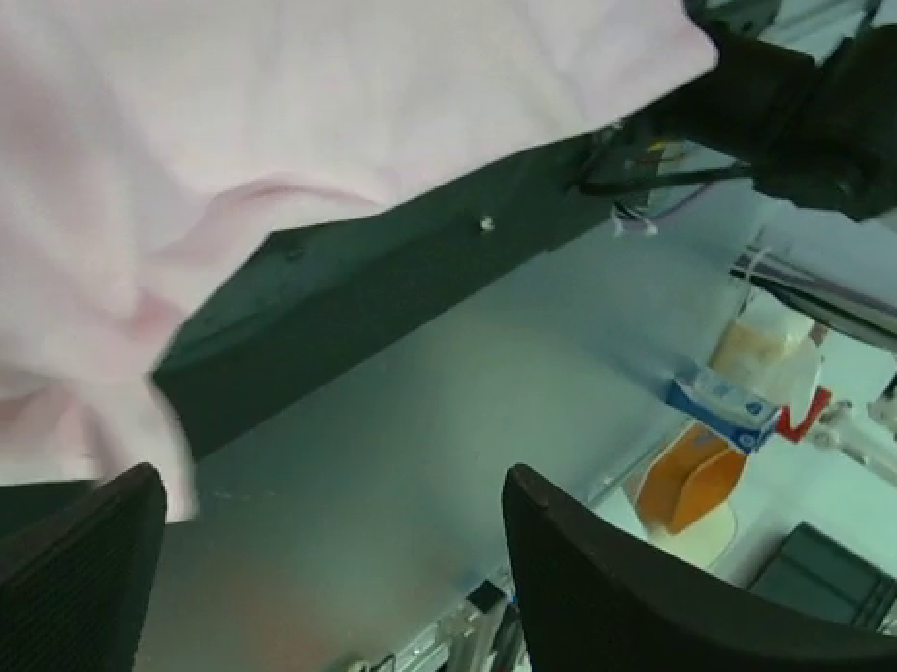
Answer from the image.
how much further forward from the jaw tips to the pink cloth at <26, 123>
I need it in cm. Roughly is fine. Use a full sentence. The approach-axis offset between the TCP and the pink cloth is 10 cm.
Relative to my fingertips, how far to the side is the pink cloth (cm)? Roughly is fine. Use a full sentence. With respect to the gripper tips, the lateral displacement of the pink cloth is 8 cm left.
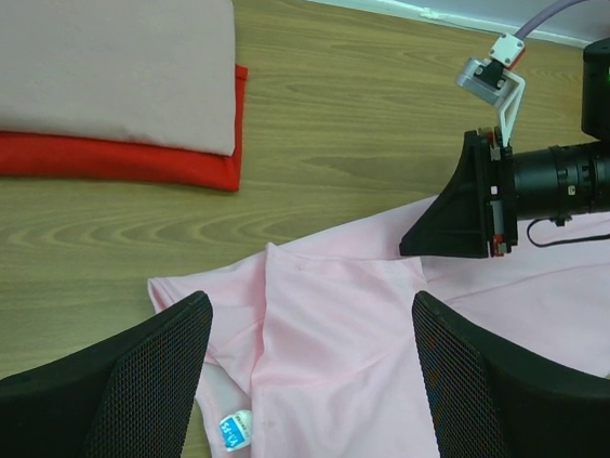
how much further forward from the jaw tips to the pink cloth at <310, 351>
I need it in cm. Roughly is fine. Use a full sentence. The approach-axis offset between the TCP and the pink cloth at <310, 351> is 8 cm.
